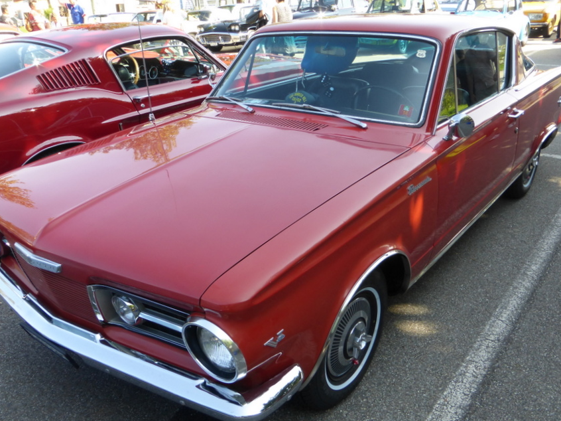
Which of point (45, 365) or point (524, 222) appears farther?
point (524, 222)

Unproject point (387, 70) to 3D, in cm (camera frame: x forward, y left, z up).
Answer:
(294, -62, 81)

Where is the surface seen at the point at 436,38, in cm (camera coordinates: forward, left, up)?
(292, -90, 99)

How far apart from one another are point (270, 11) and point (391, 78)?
958 centimetres

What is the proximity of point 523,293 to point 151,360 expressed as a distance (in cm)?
243

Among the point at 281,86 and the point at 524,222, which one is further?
the point at 524,222

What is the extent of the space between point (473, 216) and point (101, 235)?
2441 millimetres

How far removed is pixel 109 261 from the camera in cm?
187

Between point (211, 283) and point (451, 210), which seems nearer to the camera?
point (211, 283)

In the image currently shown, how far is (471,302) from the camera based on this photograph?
123 inches

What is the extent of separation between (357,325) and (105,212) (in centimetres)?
125

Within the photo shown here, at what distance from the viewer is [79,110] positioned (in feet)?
13.9

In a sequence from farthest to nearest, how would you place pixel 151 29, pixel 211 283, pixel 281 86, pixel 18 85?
pixel 151 29, pixel 18 85, pixel 281 86, pixel 211 283

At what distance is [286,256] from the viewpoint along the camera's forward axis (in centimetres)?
181

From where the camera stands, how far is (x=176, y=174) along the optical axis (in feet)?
7.98

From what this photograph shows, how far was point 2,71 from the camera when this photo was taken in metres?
4.26

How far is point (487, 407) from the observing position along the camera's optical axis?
92.1 inches

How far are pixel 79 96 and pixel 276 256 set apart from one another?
3210 millimetres

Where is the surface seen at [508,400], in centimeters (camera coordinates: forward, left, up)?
(237, -108, -90)

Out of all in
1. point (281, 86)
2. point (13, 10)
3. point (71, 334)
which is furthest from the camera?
point (13, 10)

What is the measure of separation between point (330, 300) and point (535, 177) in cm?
396

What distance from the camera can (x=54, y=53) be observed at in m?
4.45

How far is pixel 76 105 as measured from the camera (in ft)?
13.9
